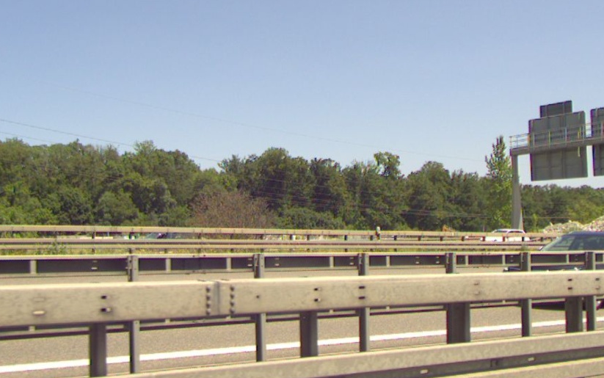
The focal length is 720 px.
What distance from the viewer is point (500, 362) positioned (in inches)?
193

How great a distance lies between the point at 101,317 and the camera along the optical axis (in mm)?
3445

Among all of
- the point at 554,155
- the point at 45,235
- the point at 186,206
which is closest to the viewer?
the point at 45,235

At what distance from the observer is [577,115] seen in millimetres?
56919

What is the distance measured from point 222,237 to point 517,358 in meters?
21.3

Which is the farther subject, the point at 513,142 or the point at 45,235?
the point at 513,142

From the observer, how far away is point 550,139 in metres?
57.8

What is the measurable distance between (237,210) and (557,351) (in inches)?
998

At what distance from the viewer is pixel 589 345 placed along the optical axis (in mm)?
5521

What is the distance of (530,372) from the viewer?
5.00m

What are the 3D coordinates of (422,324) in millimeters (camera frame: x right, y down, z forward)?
(1740, 1930, 10797)

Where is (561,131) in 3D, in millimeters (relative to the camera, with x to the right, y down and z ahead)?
(19678, -4145, 58031)

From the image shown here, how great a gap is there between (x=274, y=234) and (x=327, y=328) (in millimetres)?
16973

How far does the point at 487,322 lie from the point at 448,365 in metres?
7.07

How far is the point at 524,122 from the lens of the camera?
6109 cm

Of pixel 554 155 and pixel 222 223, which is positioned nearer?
pixel 222 223

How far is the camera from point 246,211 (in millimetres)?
30711

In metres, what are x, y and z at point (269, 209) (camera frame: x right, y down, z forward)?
(-1.42, 0.84, 30.40)

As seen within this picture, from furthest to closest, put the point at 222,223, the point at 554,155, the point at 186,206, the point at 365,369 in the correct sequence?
the point at 554,155 > the point at 186,206 > the point at 222,223 > the point at 365,369

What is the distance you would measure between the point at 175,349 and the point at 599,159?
5259 cm

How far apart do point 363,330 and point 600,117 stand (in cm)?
5010

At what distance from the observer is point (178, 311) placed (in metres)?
3.74

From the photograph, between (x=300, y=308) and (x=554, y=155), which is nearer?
(x=300, y=308)
